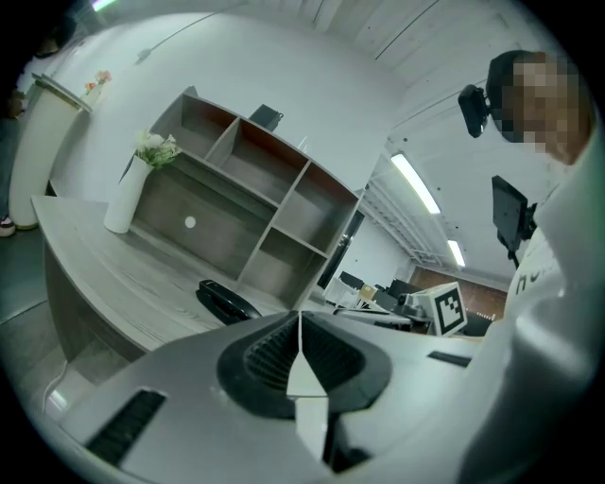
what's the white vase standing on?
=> The white vase is standing on the wooden desk, next to the shelf unit.
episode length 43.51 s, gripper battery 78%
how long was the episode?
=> The episode was 43.51 s long.
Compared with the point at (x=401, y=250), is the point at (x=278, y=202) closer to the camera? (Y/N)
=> Y.
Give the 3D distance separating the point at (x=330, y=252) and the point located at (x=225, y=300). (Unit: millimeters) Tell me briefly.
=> Roughly 384 mm in a straight line.
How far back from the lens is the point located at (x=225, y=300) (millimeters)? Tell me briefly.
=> About 287 mm.
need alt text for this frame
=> Fisheye view from a gripper facing a wooden desk with shelves and a vase of flowers, with a person at the right.
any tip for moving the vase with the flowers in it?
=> Grip the body gently, keep it upright
